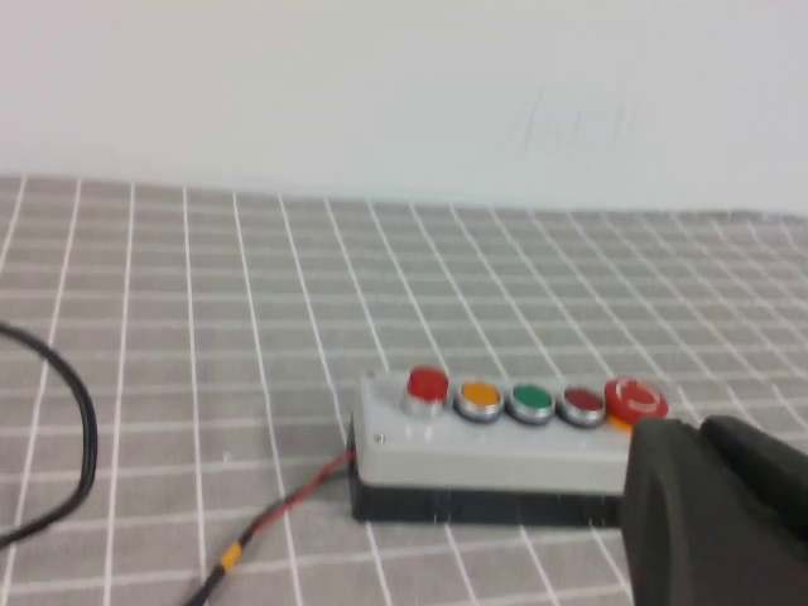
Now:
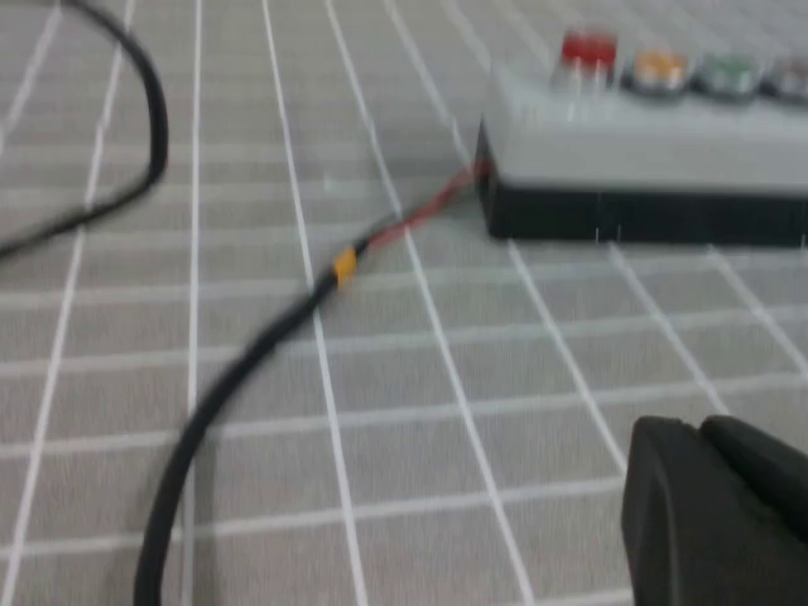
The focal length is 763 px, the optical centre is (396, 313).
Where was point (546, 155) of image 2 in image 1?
[392, 468]
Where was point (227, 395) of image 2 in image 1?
out of view
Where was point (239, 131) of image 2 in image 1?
[155, 404]
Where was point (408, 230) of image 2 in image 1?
[287, 513]
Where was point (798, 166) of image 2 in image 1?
[580, 476]
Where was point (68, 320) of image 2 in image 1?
out of view
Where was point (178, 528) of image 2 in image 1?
out of view
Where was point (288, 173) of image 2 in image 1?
[194, 451]
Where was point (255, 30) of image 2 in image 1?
[177, 288]
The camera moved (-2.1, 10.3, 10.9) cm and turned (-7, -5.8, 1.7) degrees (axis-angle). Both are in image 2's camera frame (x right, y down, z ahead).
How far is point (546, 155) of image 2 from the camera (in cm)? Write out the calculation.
In image 1: (392, 468)
Lens distortion: small
Corrected for the turn = (392, 468) rotated by (7, 5.8, -1.7) degrees = (472, 372)
Disparity in y = 372 - 155 = 217 px
Pixels from centre = 372 - 313 = 59 px
Depth = (focal length * move down - pixels from centre * move ahead) / disparity = (763 * 10.3 - 59 * 10.9) / 217 = (7858.9 - 643.1) / 217 = 7215.8 / 217 = 33.3 cm
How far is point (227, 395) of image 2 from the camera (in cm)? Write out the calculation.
In image 1: out of view, so can't triangulate
Depth by eye ≈ 27.4 cm
